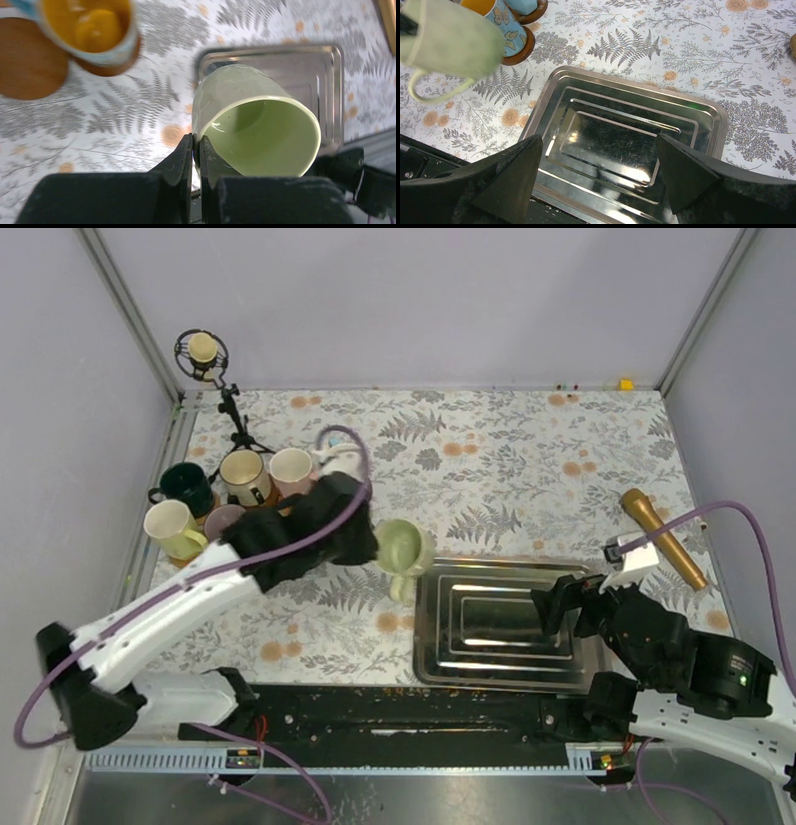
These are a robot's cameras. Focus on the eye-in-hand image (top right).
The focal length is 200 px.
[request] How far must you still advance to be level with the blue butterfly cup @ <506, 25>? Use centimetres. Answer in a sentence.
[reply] For the fingertips to be even with the blue butterfly cup @ <506, 25>, the arm must advance 31.2 cm.
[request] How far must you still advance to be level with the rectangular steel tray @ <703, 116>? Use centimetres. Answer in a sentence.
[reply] For the fingertips to be even with the rectangular steel tray @ <703, 116>, the arm must advance 13.8 cm.
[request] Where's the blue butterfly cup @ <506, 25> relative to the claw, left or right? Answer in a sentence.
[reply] To grasp the blue butterfly cup @ <506, 25>, the jaws have to slide left.
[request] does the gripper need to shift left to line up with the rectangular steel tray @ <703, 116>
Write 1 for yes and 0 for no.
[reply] 0
